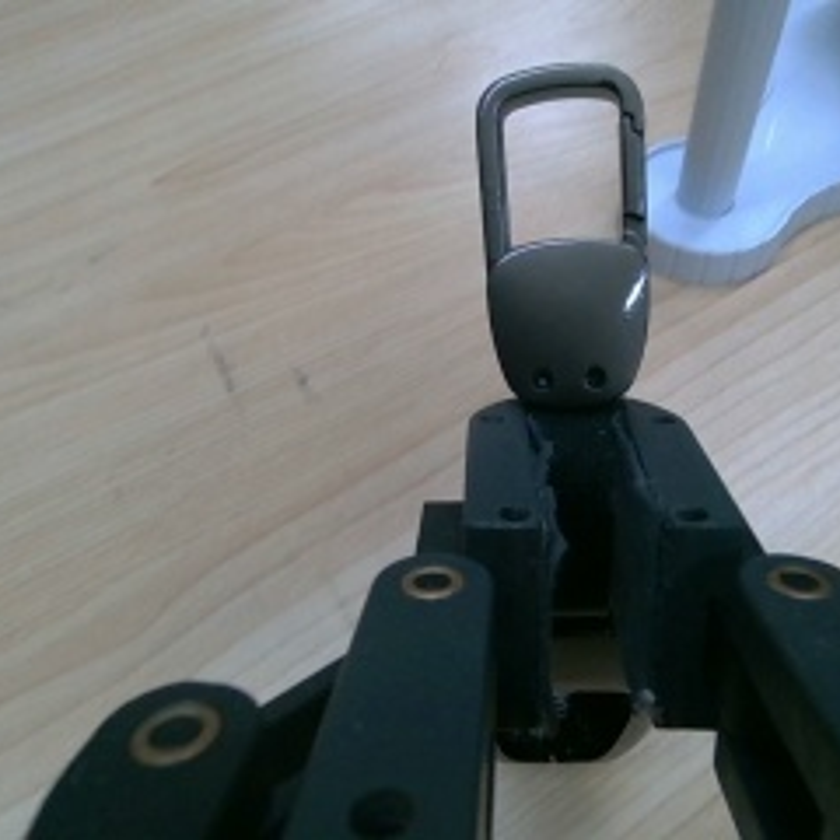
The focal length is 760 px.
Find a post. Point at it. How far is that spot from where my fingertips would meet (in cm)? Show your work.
Where the fingertips would meet: at (562, 463), depth ≈ 11.2 cm
Post: at (729, 106), depth ≈ 22.3 cm
Ahead = object depth − fingertip depth = 22.3 − 11.2 = 11.1 cm
Right of the fingertips ≈ 6.0 cm
Down from the fingertips ≈ -9.9 cm
Distance = √(ahead² + right² + down²) = √(11.1² + 6.0² + (-9.9)²) = 16.0 cm
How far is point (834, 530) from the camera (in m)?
0.211
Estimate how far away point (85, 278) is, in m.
0.266
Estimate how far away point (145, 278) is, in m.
0.265
